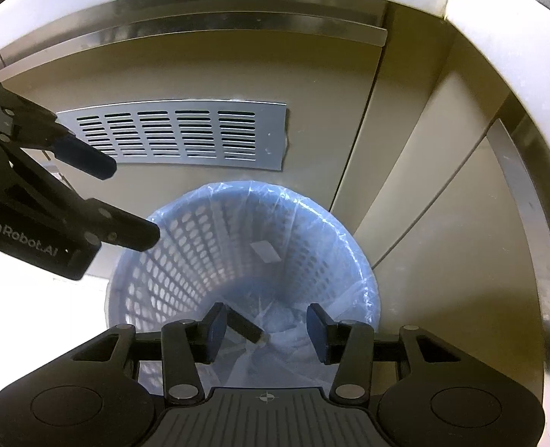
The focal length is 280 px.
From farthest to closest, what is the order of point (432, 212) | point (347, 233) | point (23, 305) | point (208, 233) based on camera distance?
point (23, 305), point (208, 233), point (347, 233), point (432, 212)

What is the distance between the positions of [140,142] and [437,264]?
27.3cm

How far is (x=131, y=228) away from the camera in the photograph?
128 mm

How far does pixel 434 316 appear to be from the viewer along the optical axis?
0.150 meters

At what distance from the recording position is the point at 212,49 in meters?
0.168

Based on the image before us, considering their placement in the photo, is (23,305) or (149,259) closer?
(149,259)

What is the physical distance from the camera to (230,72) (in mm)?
185

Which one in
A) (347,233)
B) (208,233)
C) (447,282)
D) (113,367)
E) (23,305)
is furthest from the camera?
(23,305)

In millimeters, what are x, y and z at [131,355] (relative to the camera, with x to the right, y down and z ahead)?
(-42, 38, 70)

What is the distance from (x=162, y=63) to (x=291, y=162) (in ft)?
0.473

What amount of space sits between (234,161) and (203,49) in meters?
0.119

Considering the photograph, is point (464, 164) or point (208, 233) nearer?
point (464, 164)

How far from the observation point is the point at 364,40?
0.150m

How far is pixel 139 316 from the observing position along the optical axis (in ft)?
0.821

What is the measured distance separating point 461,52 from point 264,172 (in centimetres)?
20.7

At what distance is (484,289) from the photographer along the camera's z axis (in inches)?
4.22

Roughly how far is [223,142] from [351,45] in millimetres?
141

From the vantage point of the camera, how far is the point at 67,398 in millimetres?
42

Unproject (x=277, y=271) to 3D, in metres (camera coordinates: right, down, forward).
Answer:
(0.004, 0.063, 0.376)

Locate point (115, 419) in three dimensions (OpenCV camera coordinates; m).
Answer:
(-0.032, 0.039, 0.040)

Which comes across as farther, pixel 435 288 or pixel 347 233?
pixel 347 233

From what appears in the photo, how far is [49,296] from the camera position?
0.661m

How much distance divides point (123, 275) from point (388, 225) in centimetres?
25.3
